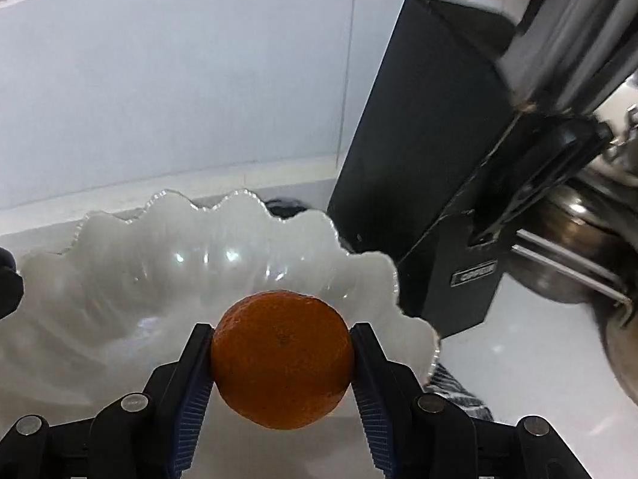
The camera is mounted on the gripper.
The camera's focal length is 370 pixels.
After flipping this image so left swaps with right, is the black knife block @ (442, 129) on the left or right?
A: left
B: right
A: left
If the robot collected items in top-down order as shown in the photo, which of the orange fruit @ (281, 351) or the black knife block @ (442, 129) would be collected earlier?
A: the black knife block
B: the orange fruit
A: the black knife block
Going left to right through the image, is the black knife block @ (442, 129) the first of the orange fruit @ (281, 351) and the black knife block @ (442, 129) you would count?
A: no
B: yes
A: no
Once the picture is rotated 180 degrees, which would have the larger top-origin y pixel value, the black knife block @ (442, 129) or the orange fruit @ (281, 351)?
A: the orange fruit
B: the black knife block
B: the black knife block
